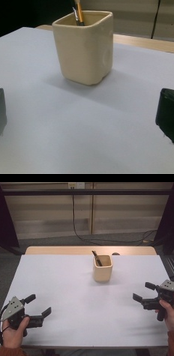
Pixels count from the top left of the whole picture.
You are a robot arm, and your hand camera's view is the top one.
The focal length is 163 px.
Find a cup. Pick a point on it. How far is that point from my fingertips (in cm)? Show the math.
Where the fingertips would meet: pixel (79, 95), depth ≈ 11.2 cm
Cup: pixel (85, 46), depth ≈ 24.3 cm
Ahead = object depth − fingertip depth = 24.3 − 11.2 = 13.1 cm
Right of the fingertips ≈ 1.9 cm
Down from the fingertips ≈ -6.4 cm
Distance = √(ahead² + right² + down²) = √(13.1² + 1.9² + (-6.4)²) = 14.7 cm
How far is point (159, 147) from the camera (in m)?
0.186
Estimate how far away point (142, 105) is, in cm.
24.0
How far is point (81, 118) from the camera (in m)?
0.239
